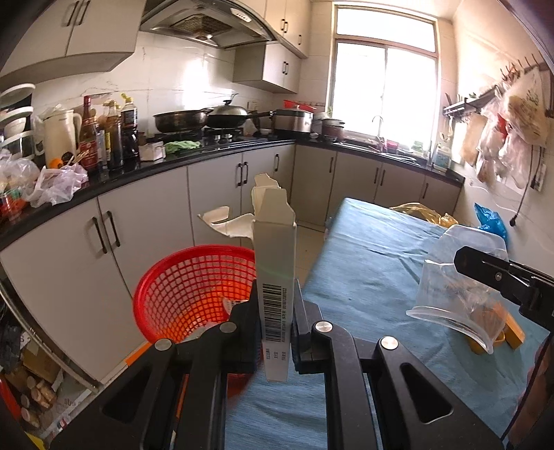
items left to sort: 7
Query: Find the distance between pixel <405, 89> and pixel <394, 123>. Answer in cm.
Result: approx 42.0 centimeters
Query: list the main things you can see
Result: torn white carton, red basket, blue-covered table, pots, bottles, cabinets, range hood, window, plastic bags
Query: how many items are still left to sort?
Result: 7 items
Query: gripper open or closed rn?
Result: closed on something
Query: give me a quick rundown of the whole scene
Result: It's a kitchen with pale cabinets, a dark countertop holding pots and bottles, and a bright window at the back. A blue-covered table is on the right and a red basket sits left of centre. Black gripper fingers in front are at a torn white carton with printed text.
